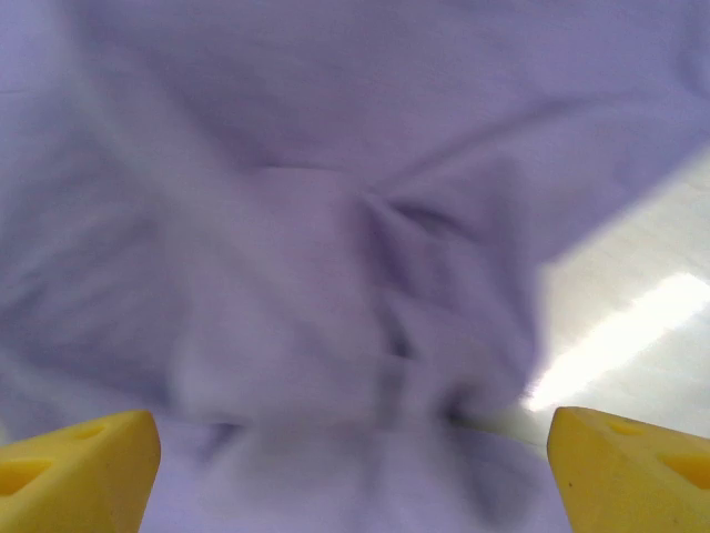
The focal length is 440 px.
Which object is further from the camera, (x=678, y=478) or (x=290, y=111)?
(x=290, y=111)

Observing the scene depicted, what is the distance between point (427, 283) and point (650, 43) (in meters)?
0.119

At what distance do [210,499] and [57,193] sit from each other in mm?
160

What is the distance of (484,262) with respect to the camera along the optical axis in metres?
0.173

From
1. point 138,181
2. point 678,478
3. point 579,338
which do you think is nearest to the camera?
point 678,478

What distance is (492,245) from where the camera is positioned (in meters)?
0.171

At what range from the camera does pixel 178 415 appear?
0.200m

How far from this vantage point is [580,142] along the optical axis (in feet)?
0.535

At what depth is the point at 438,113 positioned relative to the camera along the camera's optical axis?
17.1 cm

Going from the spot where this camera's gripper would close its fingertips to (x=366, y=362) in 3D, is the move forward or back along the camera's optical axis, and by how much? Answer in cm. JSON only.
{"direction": "forward", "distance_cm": 8.6}

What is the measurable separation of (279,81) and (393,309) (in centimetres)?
10.6

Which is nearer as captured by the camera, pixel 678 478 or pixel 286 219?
pixel 678 478

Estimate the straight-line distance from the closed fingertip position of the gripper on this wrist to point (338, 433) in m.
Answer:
0.098

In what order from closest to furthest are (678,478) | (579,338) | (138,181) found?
(678,478) → (579,338) → (138,181)

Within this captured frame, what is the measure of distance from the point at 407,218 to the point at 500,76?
65mm

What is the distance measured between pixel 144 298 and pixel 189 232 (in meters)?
0.038

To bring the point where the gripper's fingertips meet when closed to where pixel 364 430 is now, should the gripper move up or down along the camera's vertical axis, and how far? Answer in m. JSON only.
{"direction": "down", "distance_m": 0.033}

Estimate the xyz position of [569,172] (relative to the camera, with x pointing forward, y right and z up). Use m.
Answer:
(0.164, 0.084, 0.036)

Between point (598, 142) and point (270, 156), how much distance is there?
129 mm

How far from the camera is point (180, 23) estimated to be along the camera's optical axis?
0.620 ft

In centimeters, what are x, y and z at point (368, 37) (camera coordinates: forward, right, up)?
(17.4, 0.8, 9.3)

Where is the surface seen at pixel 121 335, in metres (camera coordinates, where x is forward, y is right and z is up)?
(0.205, -0.108, -0.032)

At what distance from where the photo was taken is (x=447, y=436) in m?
0.178

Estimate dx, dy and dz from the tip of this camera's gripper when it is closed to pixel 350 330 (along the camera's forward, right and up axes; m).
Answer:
(0.086, 0.000, 0.010)

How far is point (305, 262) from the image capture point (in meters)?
0.181

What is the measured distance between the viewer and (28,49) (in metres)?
0.204

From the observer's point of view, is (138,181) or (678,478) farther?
(138,181)
